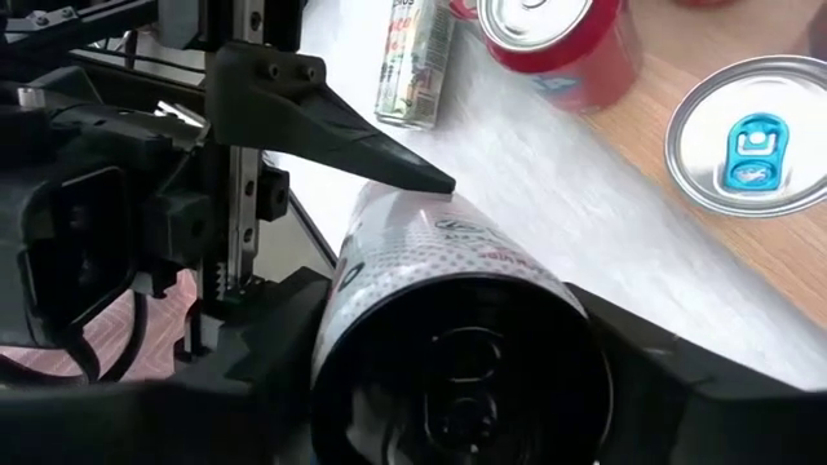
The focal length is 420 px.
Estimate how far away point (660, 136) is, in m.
0.257
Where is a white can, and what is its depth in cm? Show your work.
Position in the image: (458, 354)
Edges: (320, 324), (586, 323)
Size in the image = sqrt((586 - 320)^2 + (324 - 323)^2) = 266 px
Real size ≈ 4.9 cm
Depth = focal length * real size / size in the image = 420 * 4.9 / 266 = 7.7 cm
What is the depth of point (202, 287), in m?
0.156
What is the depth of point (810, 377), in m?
0.257
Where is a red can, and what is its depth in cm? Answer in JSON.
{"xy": [566, 43], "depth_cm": 17.9}
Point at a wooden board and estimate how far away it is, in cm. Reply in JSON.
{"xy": [699, 39], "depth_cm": 24.4}
